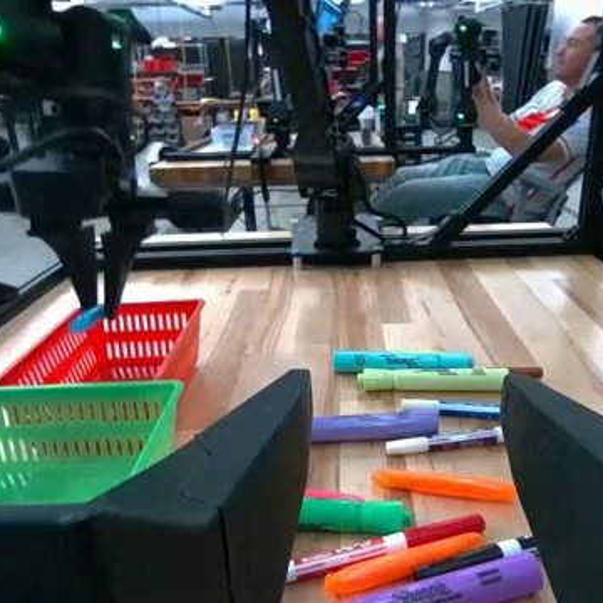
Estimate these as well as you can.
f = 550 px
Is the green basket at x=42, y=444 left or right of the gripper, and by how much?
22.7 centimeters left
wrist camera vertical offset from the gripper axis to the green basket
15.2 centimeters down
what sideways move puts the gripper in line with the teal marker at x=352, y=360?
2.5 centimeters left
how far do I still have to push forward to be even with the green basket
20.7 centimeters
tcp to the teal marker at x=352, y=360 along the approach axis, how far
33.4 centimeters
